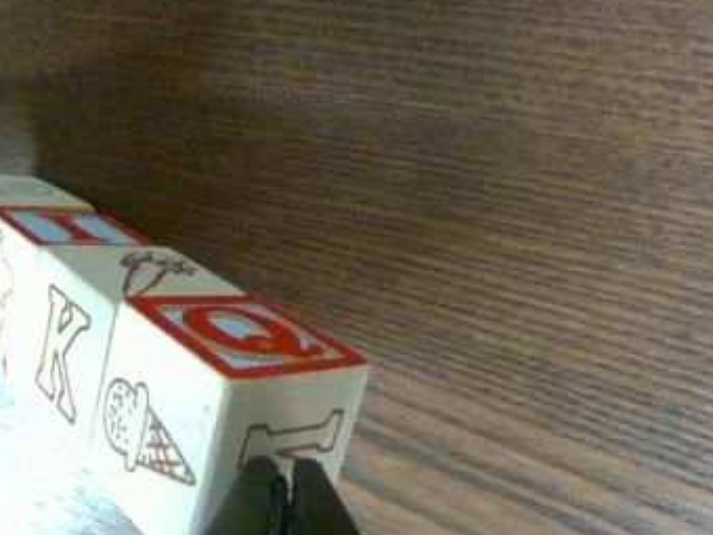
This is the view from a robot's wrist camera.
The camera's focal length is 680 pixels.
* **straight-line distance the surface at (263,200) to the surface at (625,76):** 7.7 centimetres
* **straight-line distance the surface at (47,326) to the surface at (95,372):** 1.9 centimetres
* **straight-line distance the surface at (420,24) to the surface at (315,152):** 3.4 centimetres
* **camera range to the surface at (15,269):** 13.0 centimetres
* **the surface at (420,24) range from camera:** 13.7 centimetres
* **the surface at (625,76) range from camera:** 12.5 centimetres
